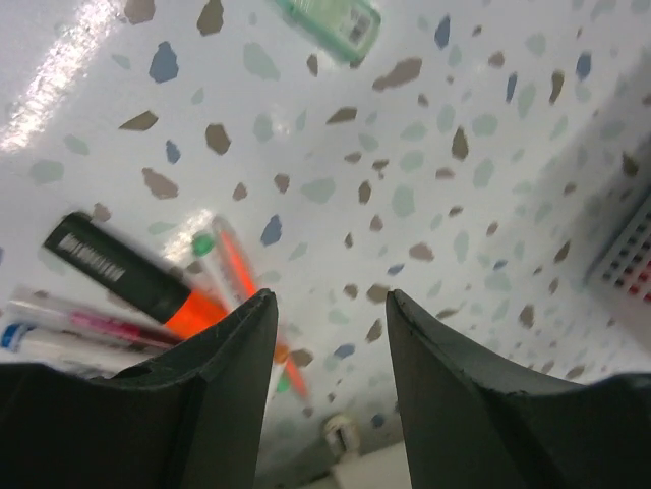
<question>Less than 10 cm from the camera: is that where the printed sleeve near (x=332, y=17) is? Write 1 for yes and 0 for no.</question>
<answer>0</answer>
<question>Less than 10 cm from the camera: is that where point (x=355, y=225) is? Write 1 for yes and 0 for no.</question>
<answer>0</answer>
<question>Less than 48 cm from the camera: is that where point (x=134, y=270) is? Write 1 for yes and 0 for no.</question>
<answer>1</answer>
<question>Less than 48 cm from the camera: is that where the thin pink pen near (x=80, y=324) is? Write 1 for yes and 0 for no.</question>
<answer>1</answer>
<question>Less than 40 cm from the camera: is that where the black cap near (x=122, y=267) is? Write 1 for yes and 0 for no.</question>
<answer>1</answer>
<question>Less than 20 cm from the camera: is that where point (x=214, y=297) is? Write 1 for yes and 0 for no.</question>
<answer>0</answer>
